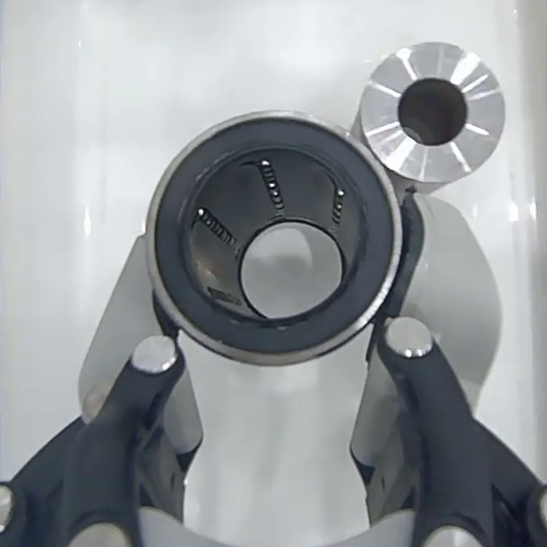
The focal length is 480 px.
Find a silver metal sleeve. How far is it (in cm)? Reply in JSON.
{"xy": [475, 111], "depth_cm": 12.3}
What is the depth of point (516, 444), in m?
0.17
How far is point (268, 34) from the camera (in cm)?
18.1
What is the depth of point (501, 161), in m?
0.17
